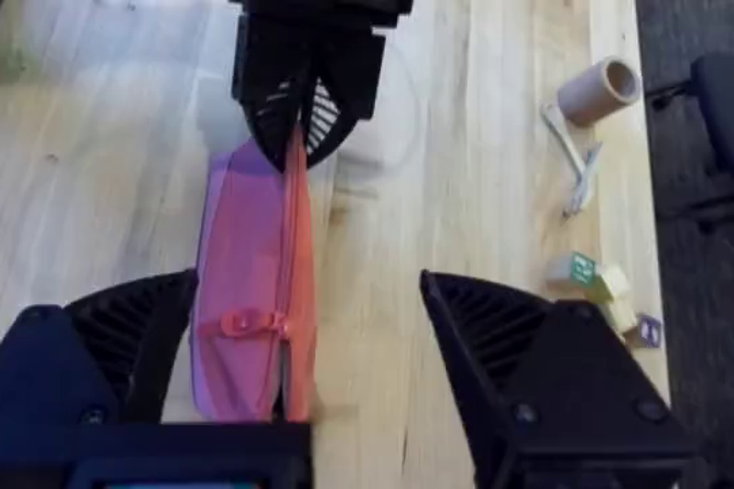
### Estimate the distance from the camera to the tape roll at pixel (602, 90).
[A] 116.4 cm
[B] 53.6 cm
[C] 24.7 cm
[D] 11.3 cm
B

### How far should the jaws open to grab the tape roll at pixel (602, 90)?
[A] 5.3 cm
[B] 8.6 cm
A

